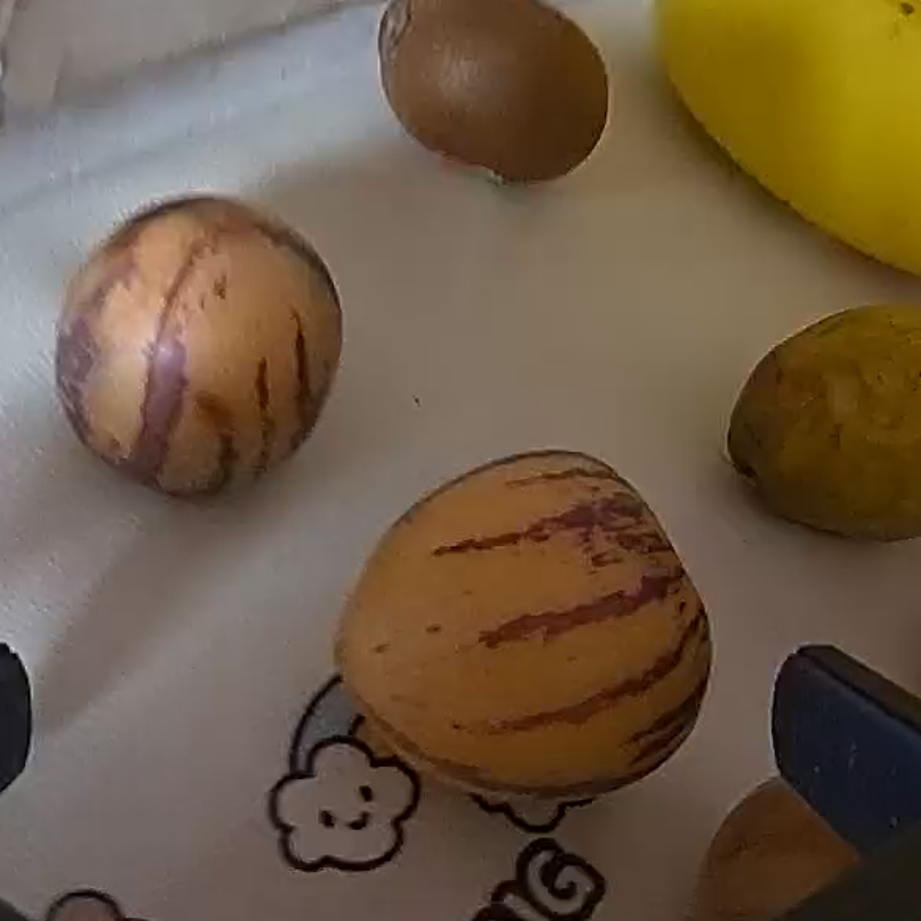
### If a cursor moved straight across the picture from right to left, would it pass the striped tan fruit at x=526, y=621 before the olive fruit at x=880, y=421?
no

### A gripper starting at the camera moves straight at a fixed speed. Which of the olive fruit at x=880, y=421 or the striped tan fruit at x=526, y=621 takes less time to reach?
the striped tan fruit

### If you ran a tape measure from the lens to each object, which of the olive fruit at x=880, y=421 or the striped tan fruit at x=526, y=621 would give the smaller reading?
the striped tan fruit

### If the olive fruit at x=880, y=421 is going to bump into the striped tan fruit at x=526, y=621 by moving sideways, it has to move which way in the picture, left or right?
left

